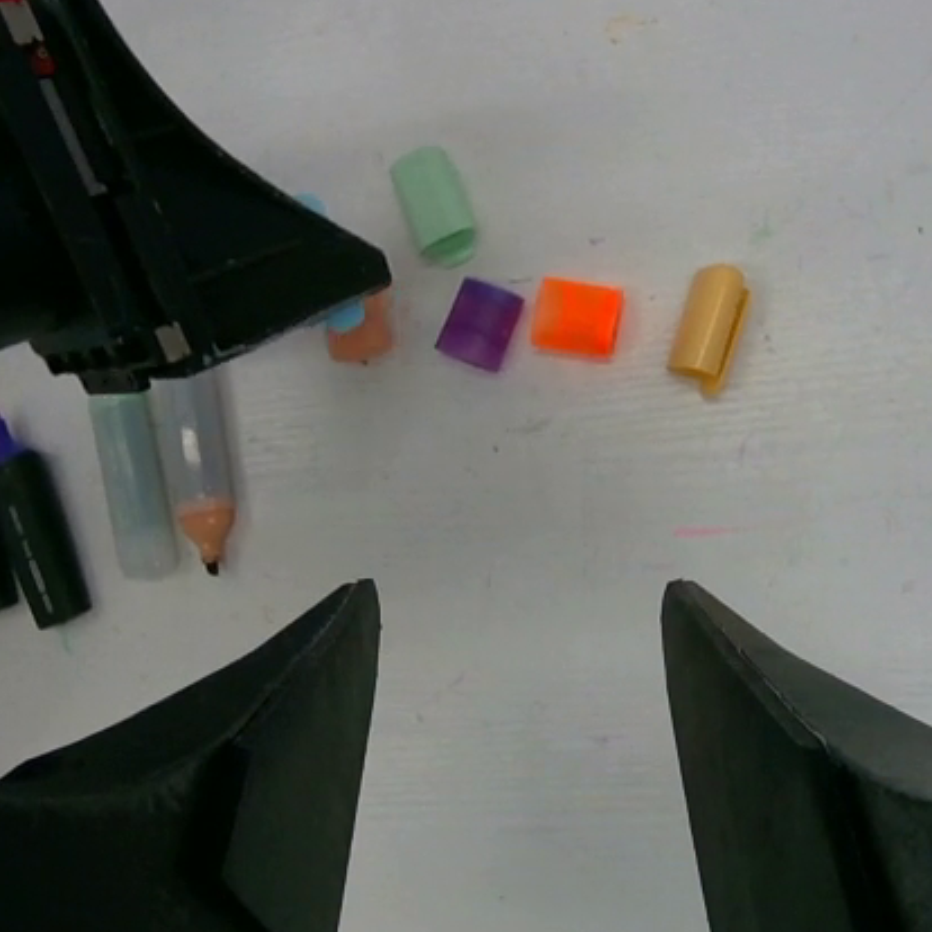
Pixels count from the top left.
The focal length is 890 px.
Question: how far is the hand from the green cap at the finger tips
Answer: 22.7 centimetres

